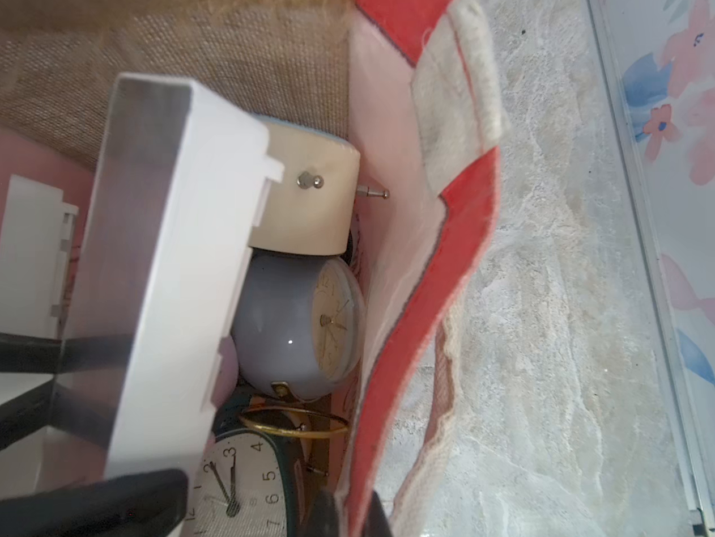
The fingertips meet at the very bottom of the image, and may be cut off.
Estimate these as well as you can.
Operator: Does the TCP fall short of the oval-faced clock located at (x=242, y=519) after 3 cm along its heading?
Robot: yes
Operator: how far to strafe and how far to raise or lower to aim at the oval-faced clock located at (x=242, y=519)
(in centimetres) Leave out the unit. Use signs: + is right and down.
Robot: -6.8, 11.2
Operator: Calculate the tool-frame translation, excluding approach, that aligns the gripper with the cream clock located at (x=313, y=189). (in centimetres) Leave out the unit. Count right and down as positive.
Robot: -2.4, -5.0
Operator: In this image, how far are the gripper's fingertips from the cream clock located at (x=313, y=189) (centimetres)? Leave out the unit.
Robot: 12.5
